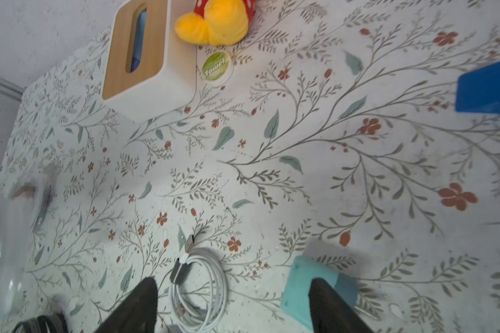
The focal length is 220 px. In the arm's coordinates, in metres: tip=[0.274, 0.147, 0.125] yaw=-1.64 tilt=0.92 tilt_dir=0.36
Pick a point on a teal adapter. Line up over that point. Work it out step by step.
Teal adapter: at (299, 290)
Where the gripper would land: (291, 275)
Gap right in the image ≈ 0.006 m
Gap up in the image ≈ -0.010 m
Image right, in the arm's axes = (cos(yaw), sin(yaw)) = (cos(-1.64), sin(-1.64)) = (-0.069, -0.998)
Image up, in the arm's axes = (-sin(yaw), cos(yaw)) = (0.998, -0.069)
Move = gap right × image right + gap up × image up = 0.006 × (-0.069, -0.998) + (-0.010) × (0.998, -0.069) = (-0.010, -0.005) m
Target = tip + move = (0.274, 0.147) + (-0.010, -0.005) = (0.264, 0.142) m
Distance to move = √((-0.010)² + (-0.005)²) = 0.011 m
Lined up already (within 0.02 m)? 0.011 < 0.02, so yes
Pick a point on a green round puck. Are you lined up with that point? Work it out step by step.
Green round puck: at (215, 64)
Where the gripper would land: (291, 275)
Gap right in the image ≈ -0.084 m
Gap up in the image ≈ 0.234 m
Image right, in the arm's axes = (cos(yaw), sin(yaw)) = (cos(-1.64), sin(-1.64)) = (-0.069, -0.998)
Image up, in the arm's axes = (-sin(yaw), cos(yaw)) = (0.998, -0.069)
Move = gap right × image right + gap up × image up = -0.084 × (-0.069, -0.998) + 0.234 × (0.998, -0.069) = (0.239, 0.068) m
Target = tip + move = (0.274, 0.147) + (0.239, 0.068) = (0.513, 0.215) m
Distance to move = √(0.239² + 0.068²) = 0.248 m
Lined up (within 0.02 m)? 0.248 ≥ 0.02, so no
